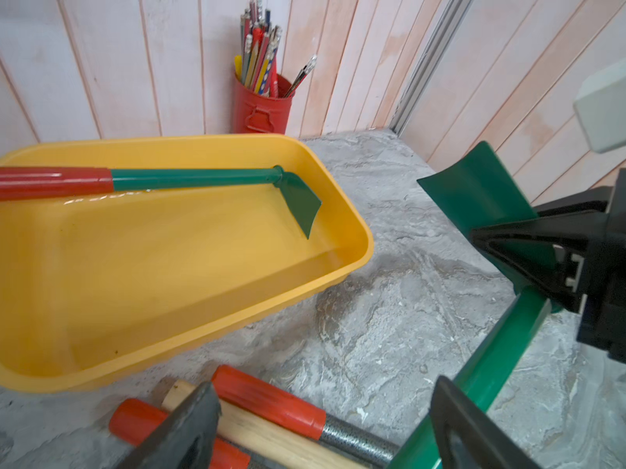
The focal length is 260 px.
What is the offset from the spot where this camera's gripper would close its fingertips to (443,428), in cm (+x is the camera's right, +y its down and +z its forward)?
(3.7, 0.6, -1.3)

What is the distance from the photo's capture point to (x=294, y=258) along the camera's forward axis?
365 mm

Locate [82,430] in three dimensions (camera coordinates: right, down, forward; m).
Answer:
(-0.183, 0.146, 0.214)

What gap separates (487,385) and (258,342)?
8.50 inches

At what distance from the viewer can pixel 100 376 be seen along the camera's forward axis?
18.4 cm

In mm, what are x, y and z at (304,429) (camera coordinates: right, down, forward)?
(-7, 165, 234)

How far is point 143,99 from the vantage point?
38.6cm

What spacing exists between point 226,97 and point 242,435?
44.6 cm

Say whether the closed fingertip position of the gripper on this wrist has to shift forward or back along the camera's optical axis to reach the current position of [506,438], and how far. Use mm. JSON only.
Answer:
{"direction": "back", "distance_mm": 33}

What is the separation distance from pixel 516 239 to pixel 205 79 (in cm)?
44.8

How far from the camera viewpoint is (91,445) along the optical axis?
0.21 m

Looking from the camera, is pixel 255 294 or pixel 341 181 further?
pixel 341 181

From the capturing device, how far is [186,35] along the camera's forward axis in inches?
14.43

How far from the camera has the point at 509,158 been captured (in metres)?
0.59

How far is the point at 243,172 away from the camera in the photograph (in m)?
0.38

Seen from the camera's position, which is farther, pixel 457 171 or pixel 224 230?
pixel 224 230

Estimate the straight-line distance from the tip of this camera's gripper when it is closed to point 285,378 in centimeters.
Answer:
20.5

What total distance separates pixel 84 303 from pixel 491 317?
53.3 cm

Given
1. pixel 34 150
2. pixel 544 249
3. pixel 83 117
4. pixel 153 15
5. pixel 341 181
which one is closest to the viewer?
pixel 544 249

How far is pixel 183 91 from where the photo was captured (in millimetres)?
408

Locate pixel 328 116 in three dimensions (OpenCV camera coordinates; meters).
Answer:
(0.037, -0.246, 0.592)

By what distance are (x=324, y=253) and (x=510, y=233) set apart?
0.24m

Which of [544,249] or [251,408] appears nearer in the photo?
[544,249]

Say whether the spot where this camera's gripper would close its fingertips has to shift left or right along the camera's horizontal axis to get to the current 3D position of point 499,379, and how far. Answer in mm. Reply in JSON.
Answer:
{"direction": "right", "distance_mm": 109}

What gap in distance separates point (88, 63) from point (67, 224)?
184mm

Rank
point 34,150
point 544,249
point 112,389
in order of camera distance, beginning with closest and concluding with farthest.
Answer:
point 544,249 < point 112,389 < point 34,150

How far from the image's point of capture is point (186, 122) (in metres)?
0.44
